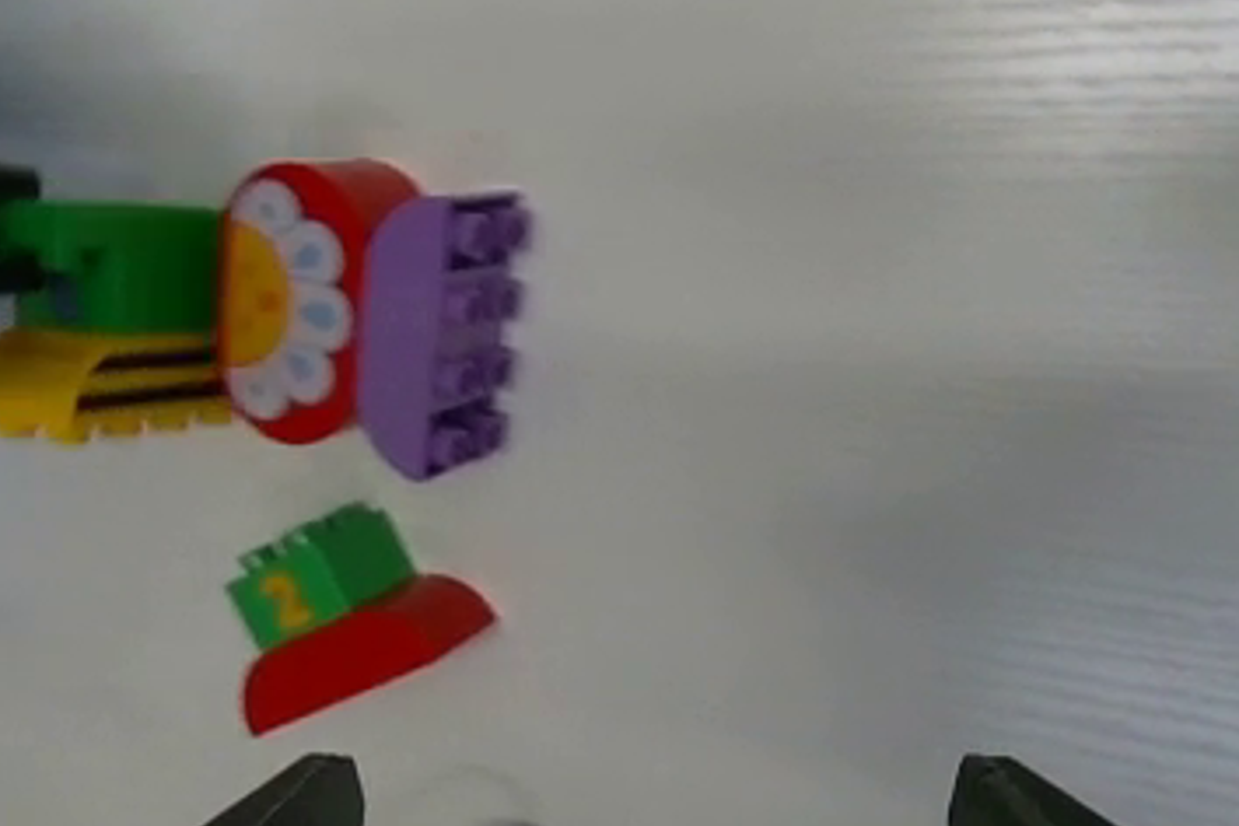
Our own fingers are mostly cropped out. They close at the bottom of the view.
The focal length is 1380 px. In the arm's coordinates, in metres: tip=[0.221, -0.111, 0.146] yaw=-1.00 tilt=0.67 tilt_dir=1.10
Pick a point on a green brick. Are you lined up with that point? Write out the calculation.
Green brick: at (134, 264)
Where the gripper would land, going straight down: (943, 487)
Offset right in the image ≈ -0.171 m
Offset up in the image ≈ 0.047 m
Image right, in the arm's axes = (cos(yaw), sin(yaw)) = (cos(-1.00), sin(-1.00)) = (0.540, -0.841)
Image up, in the arm's axes = (-sin(yaw), cos(yaw)) = (0.841, 0.540)
Move = offset right × image right + offset up × image up = -0.171 × (0.540, -0.841) + 0.047 × (0.841, 0.540) = (-0.053, 0.169) m
Target = tip + move = (0.221, -0.111) + (-0.053, 0.169) = (0.168, 0.058) m
Length of the move = √((-0.053)² + 0.169²) = 0.177 m
Lined up (within 0.02 m)? 0.177 ≥ 0.02, so no
